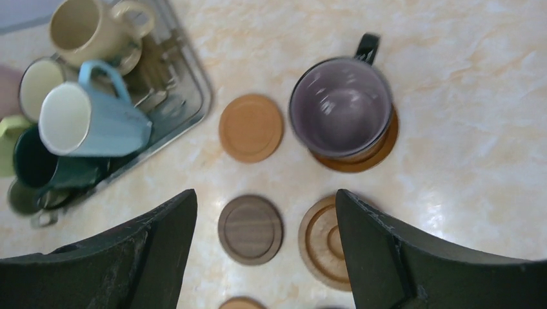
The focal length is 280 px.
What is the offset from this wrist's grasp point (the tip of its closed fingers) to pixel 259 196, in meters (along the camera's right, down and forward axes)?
(-0.014, 0.031, 0.212)

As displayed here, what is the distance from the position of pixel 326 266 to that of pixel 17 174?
0.43 metres

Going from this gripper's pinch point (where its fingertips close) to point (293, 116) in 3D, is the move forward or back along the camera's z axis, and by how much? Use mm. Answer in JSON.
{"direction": "forward", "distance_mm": 107}

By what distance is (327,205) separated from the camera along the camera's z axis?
1.070 feet

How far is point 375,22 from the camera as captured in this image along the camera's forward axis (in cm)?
33.0

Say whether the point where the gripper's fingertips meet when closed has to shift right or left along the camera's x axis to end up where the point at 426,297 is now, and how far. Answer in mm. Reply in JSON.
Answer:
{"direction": "right", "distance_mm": 39}

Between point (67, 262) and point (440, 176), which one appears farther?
point (440, 176)

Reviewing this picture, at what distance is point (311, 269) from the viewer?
327 millimetres

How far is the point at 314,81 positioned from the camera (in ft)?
0.87

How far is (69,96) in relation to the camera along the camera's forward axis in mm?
319

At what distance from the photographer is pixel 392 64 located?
1.055 ft

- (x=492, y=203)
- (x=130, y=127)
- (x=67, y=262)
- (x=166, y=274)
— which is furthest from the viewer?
(x=130, y=127)

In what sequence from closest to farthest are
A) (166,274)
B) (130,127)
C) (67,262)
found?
(67,262)
(166,274)
(130,127)

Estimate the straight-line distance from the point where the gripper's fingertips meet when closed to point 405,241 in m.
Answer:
0.08

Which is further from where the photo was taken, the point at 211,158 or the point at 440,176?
the point at 211,158

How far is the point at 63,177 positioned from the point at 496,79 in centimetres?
53.5

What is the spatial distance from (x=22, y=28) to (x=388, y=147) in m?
0.69

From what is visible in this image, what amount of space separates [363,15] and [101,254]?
364 millimetres

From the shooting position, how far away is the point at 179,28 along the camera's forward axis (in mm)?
413

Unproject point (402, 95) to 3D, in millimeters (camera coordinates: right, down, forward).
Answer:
(146, -70, 317)

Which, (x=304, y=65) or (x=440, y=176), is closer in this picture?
(x=440, y=176)

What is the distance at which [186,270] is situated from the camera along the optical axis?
1.276 feet

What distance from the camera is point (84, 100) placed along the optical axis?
311mm

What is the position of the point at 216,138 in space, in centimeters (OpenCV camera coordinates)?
(-7.9, -2.5, 38.6)

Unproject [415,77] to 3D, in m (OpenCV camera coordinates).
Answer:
(0.161, -0.089, 0.313)

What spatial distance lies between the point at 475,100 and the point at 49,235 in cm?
65.7

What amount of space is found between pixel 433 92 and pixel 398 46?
0.07m
